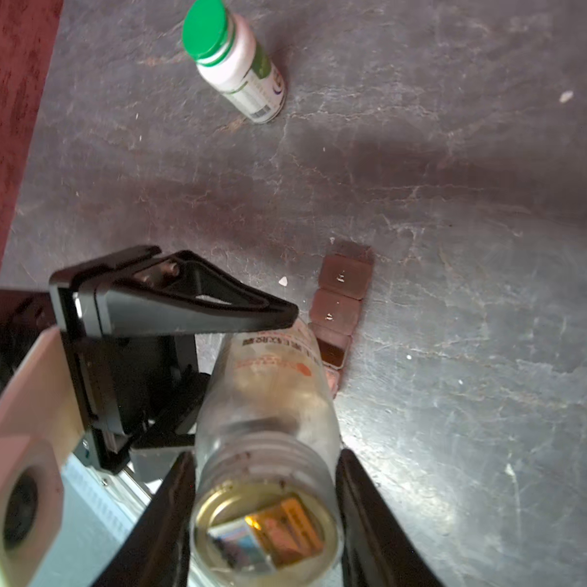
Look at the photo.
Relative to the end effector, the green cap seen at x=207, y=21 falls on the left.
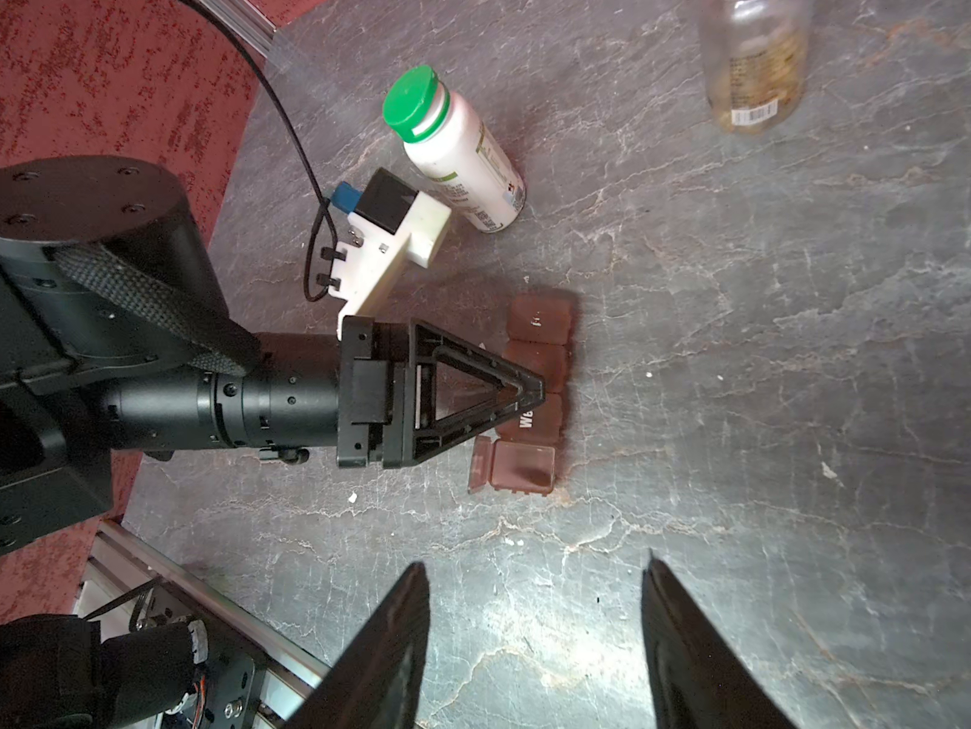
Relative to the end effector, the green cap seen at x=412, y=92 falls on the left.
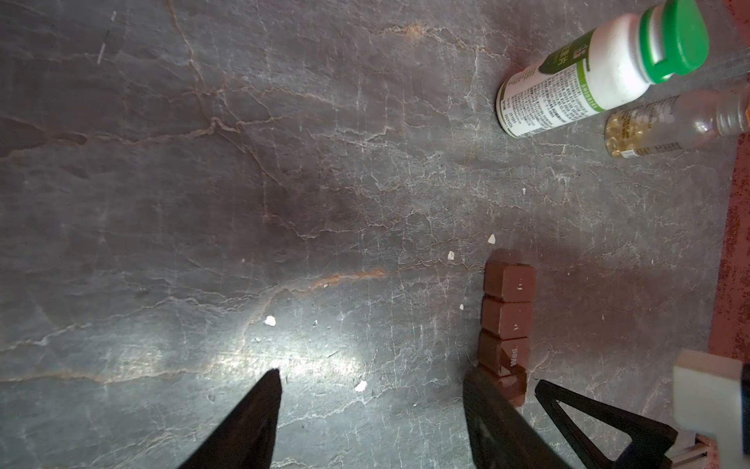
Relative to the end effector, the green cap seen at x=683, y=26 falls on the right.
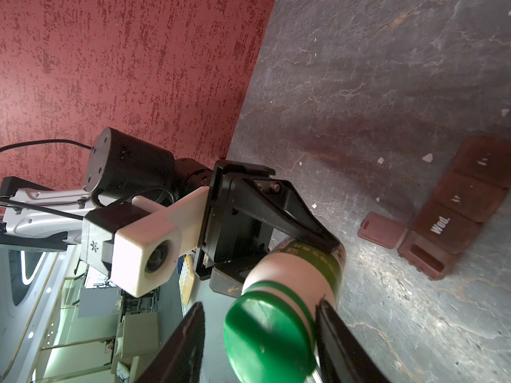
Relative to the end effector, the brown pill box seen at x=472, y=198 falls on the right.
